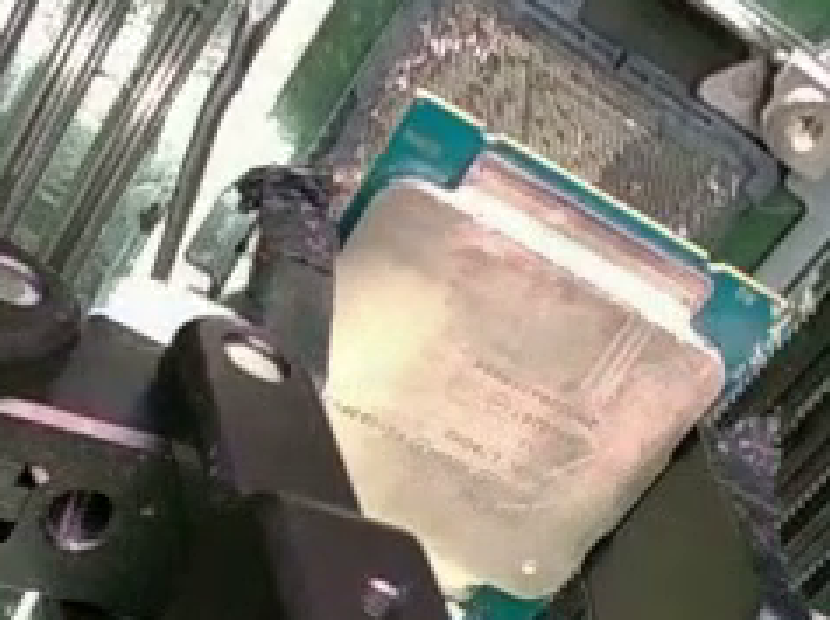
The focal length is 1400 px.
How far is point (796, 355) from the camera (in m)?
0.193
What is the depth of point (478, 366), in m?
0.145
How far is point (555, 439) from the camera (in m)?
0.150
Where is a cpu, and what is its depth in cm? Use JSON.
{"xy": [513, 369], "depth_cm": 14.5}
